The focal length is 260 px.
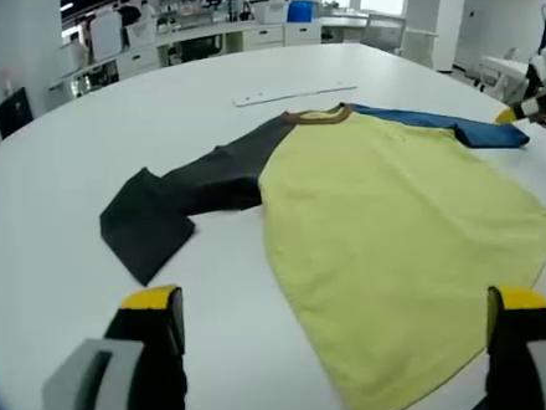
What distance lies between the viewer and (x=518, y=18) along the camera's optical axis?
185.2 cm

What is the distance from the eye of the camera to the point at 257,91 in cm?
57.8

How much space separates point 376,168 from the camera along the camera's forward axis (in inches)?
12.57

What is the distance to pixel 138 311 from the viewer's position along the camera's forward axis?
0.291 feet

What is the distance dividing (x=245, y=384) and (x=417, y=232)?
214 mm

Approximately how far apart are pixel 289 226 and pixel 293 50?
0.943m

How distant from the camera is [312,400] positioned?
14.4cm

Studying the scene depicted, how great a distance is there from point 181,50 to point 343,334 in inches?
135.63

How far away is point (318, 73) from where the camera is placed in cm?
66.0

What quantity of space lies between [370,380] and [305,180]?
22.9 centimetres

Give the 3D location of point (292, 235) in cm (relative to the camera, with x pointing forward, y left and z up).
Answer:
(25.5, -1.8, -3.0)

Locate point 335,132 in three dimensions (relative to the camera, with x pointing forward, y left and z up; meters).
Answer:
(0.390, -0.096, 0.113)

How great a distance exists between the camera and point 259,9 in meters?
2.077

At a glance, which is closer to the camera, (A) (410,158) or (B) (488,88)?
(A) (410,158)

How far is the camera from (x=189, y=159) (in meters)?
0.379

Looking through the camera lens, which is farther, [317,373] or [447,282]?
[447,282]

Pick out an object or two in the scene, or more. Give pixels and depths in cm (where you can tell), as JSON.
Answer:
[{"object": "garment", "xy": [393, 224], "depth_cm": 25.0}, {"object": "large white table", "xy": [35, 247]}, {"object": "dark grey sleeve", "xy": [176, 199], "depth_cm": 29.7}, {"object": "thin white strip", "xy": [292, 92], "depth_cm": 55.2}, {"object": "brown collar", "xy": [320, 114], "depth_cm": 43.2}]

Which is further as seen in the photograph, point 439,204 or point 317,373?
point 439,204
